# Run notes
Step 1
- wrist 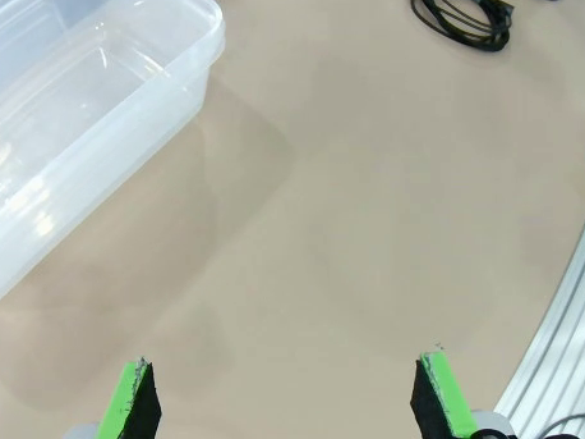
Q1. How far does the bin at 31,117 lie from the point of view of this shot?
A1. 40.7 cm.

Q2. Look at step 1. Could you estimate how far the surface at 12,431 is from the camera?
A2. 30.2 cm.

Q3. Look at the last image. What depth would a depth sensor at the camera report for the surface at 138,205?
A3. 39.5 cm.

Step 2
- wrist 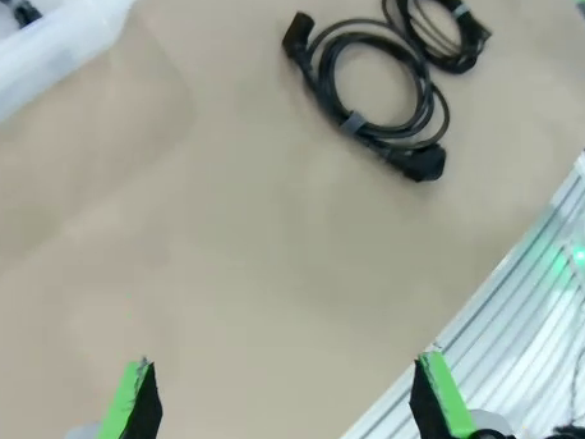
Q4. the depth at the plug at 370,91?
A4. 47.1 cm.

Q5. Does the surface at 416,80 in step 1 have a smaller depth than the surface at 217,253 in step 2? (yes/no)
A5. No.

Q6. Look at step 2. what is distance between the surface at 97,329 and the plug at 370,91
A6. 34.9 cm.

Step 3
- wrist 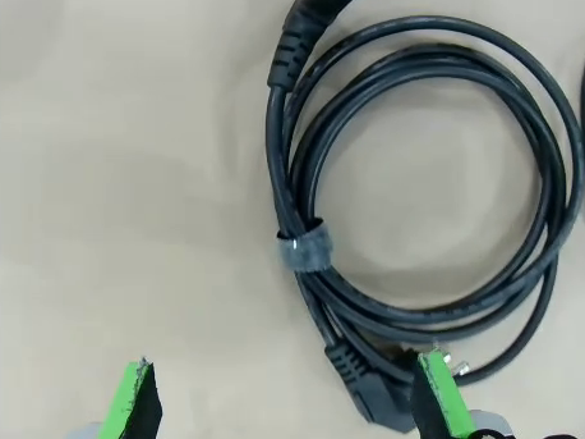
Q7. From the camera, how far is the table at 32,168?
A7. 19.0 cm.

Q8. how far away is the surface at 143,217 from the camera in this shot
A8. 20.0 cm.

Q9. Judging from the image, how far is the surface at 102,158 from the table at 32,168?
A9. 3.6 cm.

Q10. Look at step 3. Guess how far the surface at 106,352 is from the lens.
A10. 21.0 cm.

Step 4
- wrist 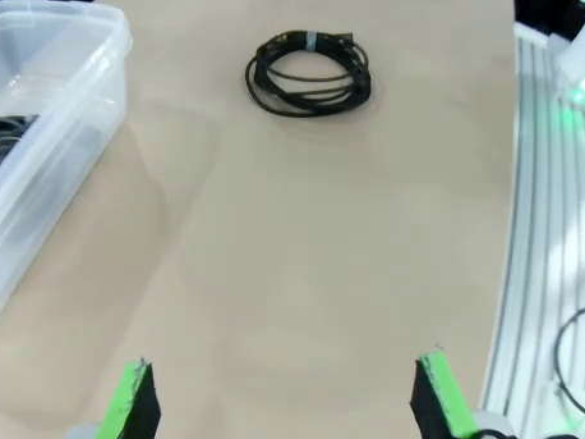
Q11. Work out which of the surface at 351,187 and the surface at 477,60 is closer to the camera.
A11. The surface at 351,187.

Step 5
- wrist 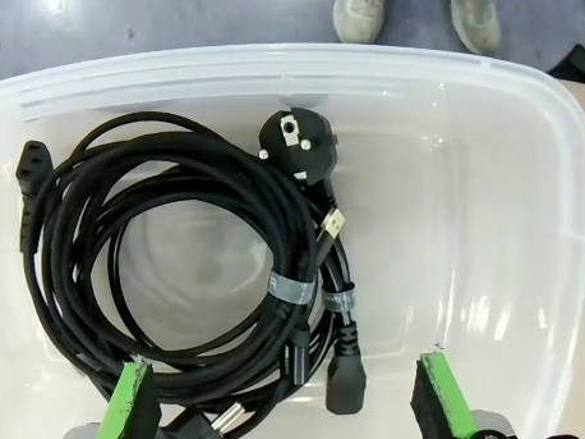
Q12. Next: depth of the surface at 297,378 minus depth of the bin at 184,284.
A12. -3.6 cm.

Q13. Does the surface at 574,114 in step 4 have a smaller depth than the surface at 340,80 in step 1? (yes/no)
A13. No.

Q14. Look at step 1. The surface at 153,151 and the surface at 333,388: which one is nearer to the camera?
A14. The surface at 333,388.

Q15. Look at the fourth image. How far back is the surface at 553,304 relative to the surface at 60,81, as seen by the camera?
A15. 9.0 cm.

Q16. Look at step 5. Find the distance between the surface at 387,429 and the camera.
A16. 29.7 cm.

